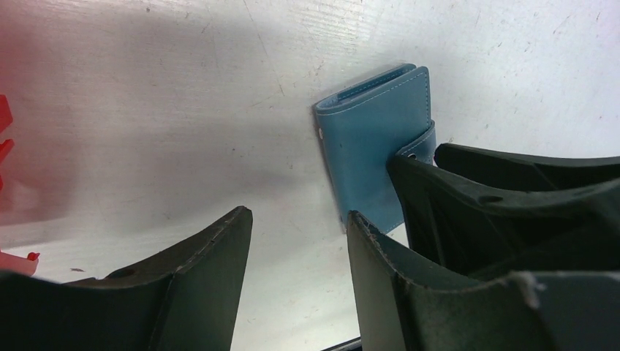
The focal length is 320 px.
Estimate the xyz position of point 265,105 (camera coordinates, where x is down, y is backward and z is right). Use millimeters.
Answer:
(-39, -166, -22)

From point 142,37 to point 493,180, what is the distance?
0.18 metres

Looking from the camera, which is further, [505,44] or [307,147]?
[505,44]

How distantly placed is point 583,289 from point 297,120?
15.7cm

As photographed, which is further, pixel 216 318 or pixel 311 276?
pixel 311 276

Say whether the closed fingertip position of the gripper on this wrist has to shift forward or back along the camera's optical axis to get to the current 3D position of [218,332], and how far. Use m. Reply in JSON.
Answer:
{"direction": "back", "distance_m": 0.050}

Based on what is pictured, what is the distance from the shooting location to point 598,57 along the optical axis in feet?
1.03

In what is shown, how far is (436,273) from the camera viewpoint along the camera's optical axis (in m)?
0.07

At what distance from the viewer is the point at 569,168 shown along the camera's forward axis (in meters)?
0.14

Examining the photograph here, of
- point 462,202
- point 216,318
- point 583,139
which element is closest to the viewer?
point 216,318

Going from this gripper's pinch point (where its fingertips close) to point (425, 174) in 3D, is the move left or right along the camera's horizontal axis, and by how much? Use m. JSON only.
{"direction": "right", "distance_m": 0.065}

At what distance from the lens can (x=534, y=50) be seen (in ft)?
0.85

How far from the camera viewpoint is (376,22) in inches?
7.02

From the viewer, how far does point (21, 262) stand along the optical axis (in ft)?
0.37

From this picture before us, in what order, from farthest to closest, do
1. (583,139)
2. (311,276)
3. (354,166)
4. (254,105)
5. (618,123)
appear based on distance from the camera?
(618,123) → (583,139) → (311,276) → (354,166) → (254,105)

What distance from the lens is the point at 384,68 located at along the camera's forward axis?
193 millimetres

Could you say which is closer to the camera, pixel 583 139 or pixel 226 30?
pixel 226 30

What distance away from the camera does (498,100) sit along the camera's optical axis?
0.26m

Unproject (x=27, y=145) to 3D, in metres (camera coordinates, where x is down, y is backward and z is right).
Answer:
(-0.014, -0.125, -0.112)

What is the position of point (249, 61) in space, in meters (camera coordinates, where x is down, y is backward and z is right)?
(-0.057, -0.154, -0.029)

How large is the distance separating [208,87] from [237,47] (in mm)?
23

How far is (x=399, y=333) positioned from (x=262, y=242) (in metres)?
0.15

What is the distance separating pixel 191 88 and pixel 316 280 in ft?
0.53

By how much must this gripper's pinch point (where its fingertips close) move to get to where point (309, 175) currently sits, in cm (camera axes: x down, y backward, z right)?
(-1.9, -4.8, 0.6)

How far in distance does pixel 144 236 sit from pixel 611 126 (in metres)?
0.53

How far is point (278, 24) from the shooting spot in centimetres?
15.3

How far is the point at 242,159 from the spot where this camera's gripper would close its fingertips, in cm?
4.7
